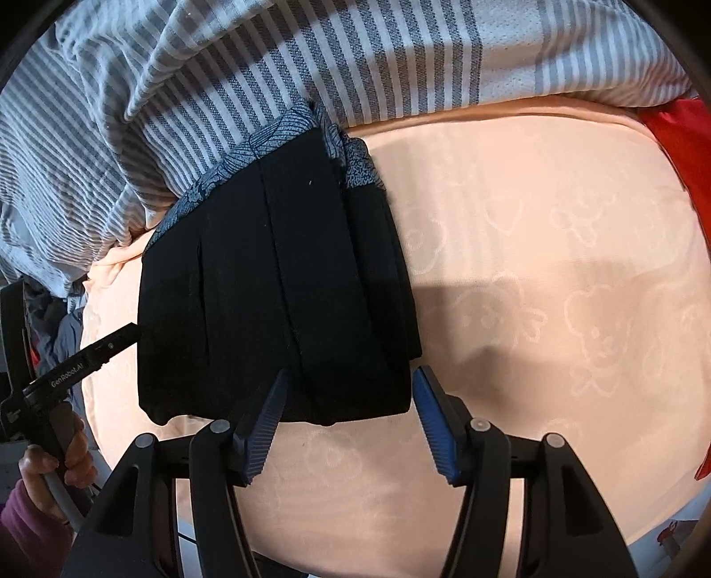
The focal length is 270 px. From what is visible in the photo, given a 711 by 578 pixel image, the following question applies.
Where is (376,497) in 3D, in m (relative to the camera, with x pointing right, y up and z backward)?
(0.020, -0.138, -0.158)

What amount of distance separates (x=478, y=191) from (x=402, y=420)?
16.0cm

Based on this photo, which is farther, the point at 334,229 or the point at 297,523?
the point at 297,523

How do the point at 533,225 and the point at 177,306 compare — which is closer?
the point at 533,225

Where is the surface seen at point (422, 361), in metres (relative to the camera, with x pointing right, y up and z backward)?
(0.045, -0.036, -0.162)

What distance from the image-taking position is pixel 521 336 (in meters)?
0.14

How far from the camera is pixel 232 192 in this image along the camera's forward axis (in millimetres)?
171

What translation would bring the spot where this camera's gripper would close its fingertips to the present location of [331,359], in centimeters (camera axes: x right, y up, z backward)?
(-0.9, 0.9, 0.0)

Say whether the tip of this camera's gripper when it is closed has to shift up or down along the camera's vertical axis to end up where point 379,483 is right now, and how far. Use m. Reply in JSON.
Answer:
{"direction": "down", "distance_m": 0.087}

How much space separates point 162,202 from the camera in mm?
252

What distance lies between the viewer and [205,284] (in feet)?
0.56

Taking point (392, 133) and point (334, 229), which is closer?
point (334, 229)

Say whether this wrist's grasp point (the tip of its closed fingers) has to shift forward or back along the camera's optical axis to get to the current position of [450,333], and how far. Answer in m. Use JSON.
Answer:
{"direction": "forward", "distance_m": 0.028}

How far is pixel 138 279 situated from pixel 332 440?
0.36m

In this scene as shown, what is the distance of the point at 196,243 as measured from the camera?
184mm

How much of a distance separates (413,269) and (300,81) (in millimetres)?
162

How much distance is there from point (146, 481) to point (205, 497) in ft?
0.07

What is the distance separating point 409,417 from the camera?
159 mm

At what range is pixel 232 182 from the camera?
174mm

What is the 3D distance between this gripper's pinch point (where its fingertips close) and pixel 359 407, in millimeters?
16

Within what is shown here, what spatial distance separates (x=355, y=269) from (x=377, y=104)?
147 mm

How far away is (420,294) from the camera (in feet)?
0.55

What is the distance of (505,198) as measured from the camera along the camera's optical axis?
15.3 centimetres

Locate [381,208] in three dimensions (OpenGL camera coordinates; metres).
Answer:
(0.018, 0.052, -0.144)

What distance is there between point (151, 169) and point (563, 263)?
0.37 m
